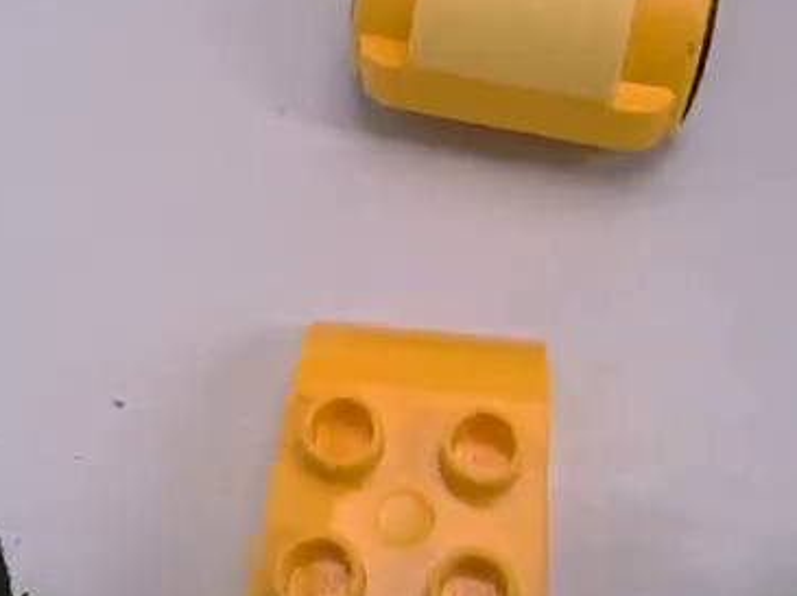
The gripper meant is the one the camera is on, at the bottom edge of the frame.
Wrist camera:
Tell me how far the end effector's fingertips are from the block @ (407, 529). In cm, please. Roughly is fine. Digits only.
1
